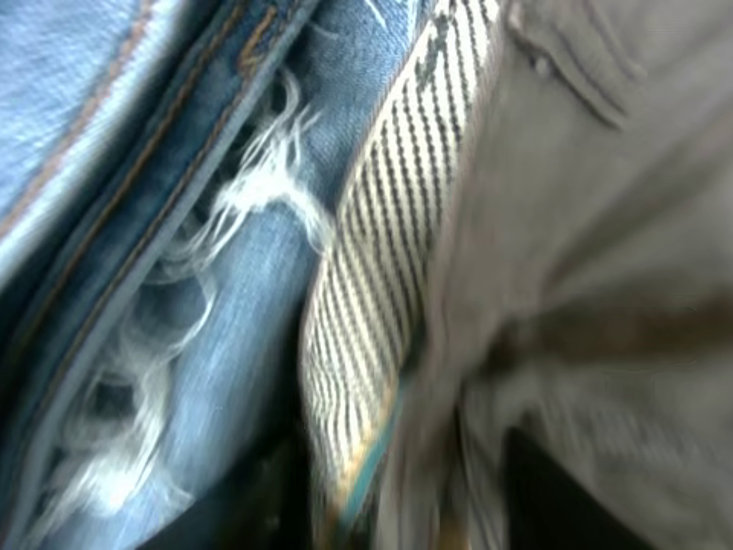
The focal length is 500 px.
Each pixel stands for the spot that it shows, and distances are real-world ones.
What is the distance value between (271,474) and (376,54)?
0.070m

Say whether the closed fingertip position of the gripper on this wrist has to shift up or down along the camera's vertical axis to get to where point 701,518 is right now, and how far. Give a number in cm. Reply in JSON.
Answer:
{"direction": "down", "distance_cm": 3.0}

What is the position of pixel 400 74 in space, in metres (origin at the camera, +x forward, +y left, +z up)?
(0.085, -0.006, 0.035)

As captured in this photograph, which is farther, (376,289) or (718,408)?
(718,408)

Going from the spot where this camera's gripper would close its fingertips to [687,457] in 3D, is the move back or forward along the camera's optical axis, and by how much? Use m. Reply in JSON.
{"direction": "forward", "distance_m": 0.022}

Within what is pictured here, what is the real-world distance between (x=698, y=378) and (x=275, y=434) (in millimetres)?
101

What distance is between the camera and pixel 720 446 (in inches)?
4.63

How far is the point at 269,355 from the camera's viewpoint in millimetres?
82

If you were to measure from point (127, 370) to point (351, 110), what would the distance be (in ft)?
0.177

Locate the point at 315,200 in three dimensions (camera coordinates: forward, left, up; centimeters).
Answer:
(8.2, 0.8, 1.2)

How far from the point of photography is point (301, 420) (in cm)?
8.6

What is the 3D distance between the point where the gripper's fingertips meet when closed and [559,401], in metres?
0.040

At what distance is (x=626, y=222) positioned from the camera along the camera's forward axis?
0.106 m

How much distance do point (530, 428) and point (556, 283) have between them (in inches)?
1.29

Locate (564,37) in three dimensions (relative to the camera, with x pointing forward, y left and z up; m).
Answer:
(0.095, -0.039, 0.047)

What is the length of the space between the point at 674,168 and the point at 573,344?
0.149 ft

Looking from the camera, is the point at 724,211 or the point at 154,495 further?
the point at 724,211

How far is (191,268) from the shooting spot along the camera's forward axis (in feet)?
0.255

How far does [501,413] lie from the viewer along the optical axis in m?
0.102

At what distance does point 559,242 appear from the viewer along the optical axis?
4.02 inches

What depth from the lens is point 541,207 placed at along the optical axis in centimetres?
9.9

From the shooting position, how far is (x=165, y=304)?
7.7 centimetres

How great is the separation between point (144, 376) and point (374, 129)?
54 millimetres

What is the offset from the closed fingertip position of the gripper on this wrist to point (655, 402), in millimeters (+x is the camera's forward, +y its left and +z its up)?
(18, -63, 3)

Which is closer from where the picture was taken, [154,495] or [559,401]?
[154,495]
